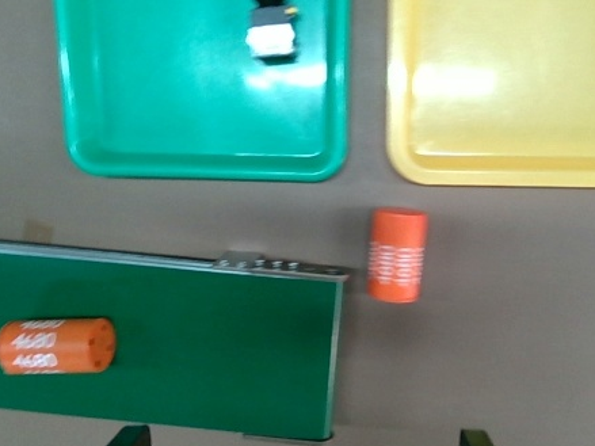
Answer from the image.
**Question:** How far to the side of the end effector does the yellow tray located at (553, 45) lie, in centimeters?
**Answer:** right by 19.7 cm

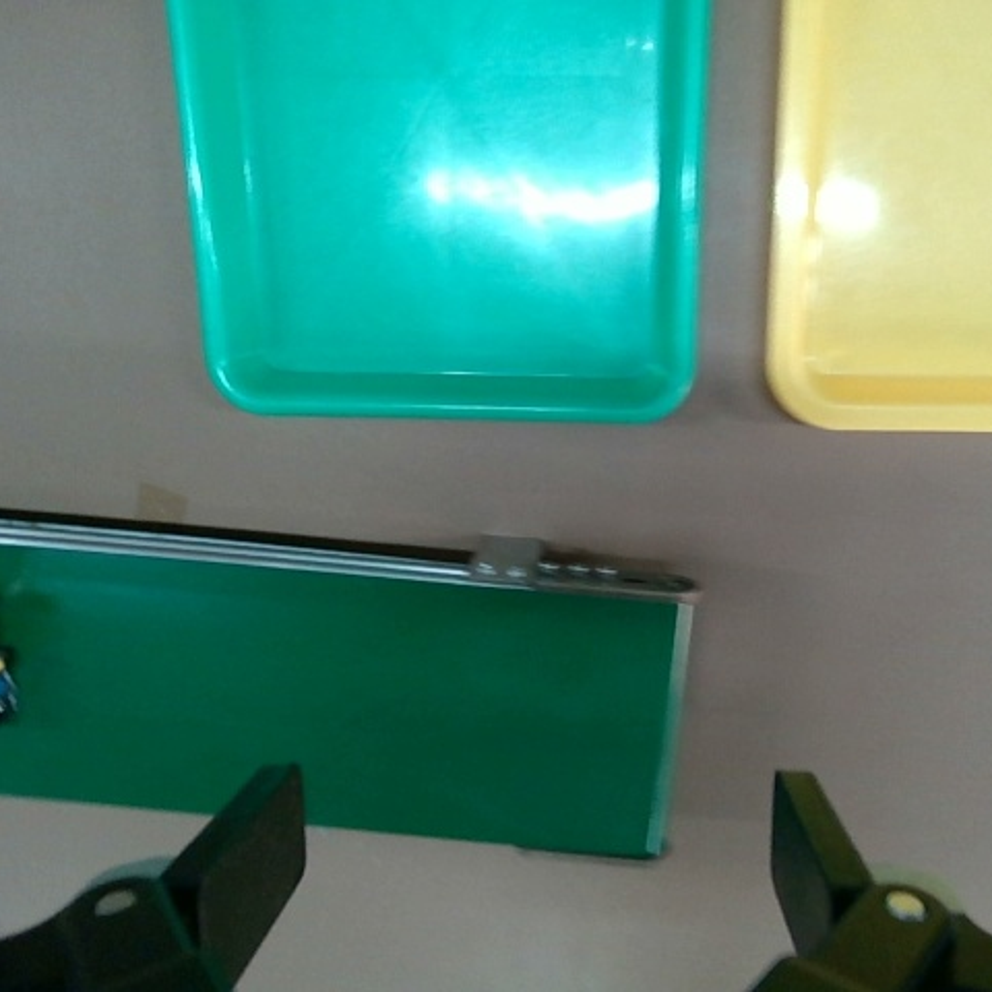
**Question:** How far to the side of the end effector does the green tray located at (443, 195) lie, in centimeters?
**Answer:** left by 6.6 cm

